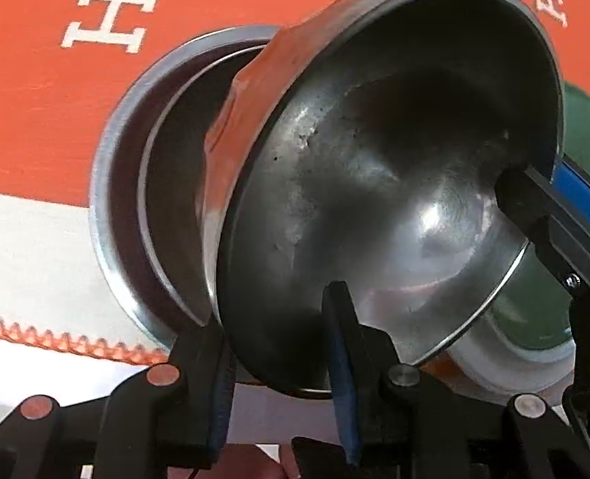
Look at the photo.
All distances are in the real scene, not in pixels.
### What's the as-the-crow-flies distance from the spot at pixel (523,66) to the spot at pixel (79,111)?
They're about 19.9 cm apart.

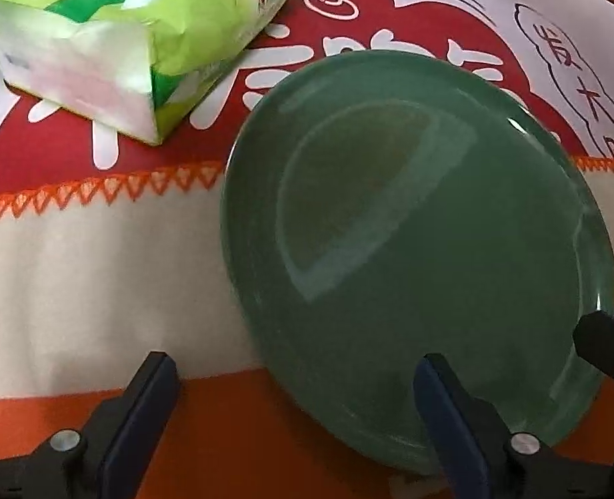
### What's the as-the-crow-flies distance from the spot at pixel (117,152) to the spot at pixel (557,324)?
They're about 19.5 cm apart.

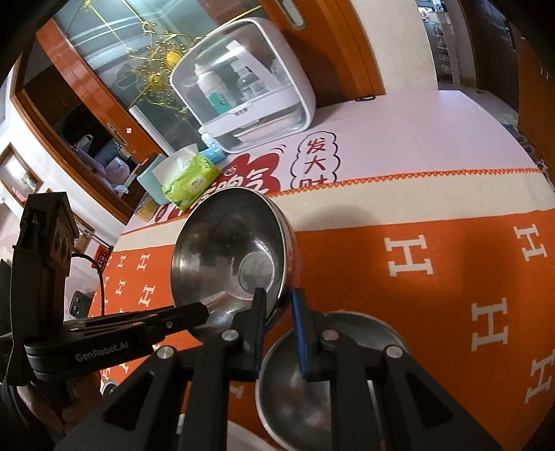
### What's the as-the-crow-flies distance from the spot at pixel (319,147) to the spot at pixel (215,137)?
They're about 26.3 cm apart.

